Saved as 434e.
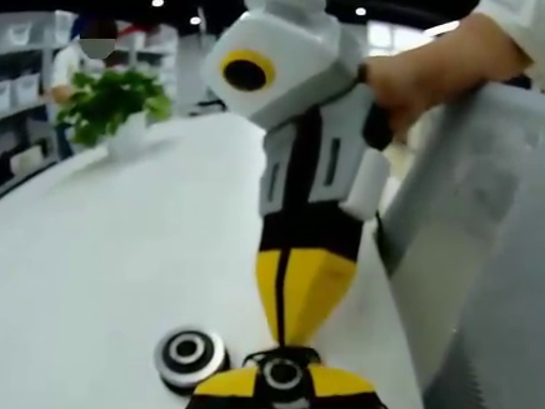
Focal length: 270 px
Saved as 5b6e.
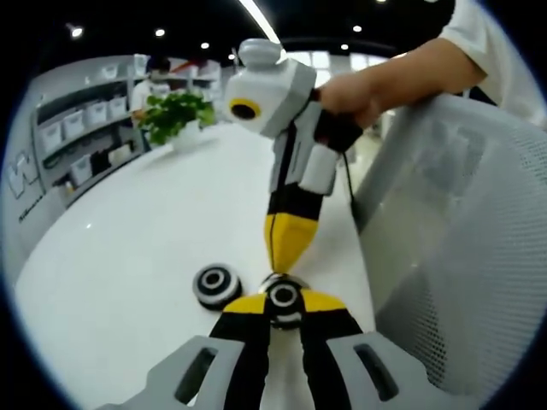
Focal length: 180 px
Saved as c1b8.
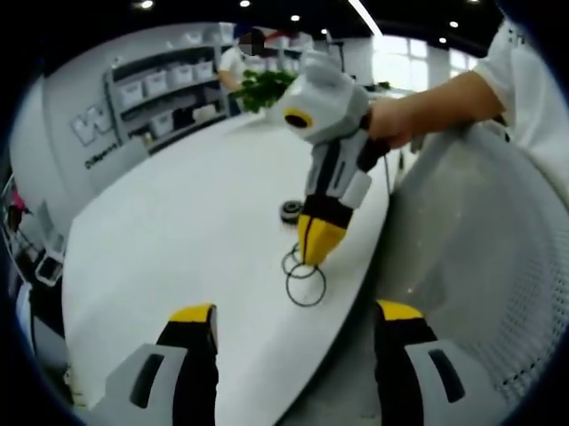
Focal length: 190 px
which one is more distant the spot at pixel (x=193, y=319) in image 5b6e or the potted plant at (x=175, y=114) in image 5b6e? potted plant at (x=175, y=114) in image 5b6e
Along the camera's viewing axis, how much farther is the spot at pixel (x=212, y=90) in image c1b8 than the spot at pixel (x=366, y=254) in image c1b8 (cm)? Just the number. 208.8
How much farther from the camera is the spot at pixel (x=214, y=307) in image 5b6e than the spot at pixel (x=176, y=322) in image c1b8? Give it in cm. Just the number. 4.8
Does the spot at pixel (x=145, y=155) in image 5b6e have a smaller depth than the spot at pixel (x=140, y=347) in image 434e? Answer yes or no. no
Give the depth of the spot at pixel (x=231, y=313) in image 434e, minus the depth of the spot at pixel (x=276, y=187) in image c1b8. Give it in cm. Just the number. -19.7
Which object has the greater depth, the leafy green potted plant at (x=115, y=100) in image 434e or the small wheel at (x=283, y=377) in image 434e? leafy green potted plant
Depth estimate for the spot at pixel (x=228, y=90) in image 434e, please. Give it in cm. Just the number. 13.8
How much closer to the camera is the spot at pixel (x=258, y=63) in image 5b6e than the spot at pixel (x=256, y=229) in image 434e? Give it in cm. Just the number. 17.1
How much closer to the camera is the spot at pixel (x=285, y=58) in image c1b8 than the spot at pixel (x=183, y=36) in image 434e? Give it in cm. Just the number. 152.5
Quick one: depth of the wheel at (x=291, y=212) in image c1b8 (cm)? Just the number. 28.0
